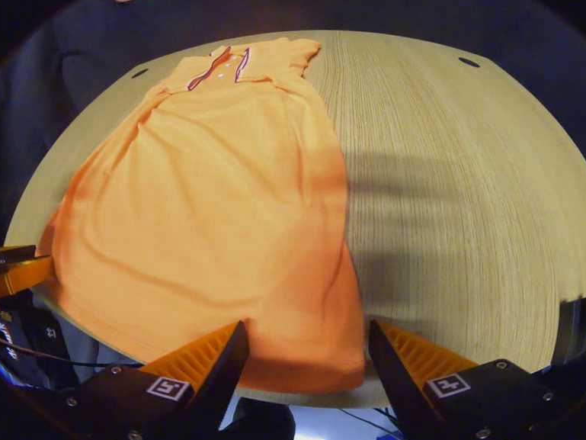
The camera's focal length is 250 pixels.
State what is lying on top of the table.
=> an orange collared garment
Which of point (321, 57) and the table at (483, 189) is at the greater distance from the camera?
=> point (321, 57)
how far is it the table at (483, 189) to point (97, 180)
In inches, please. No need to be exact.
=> 16 in
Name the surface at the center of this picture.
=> a light wood-grain tabletop
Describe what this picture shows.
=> An orange collared garment is spread out on a light wood table, with black and orange gripper fingers reaching in at the bottom.
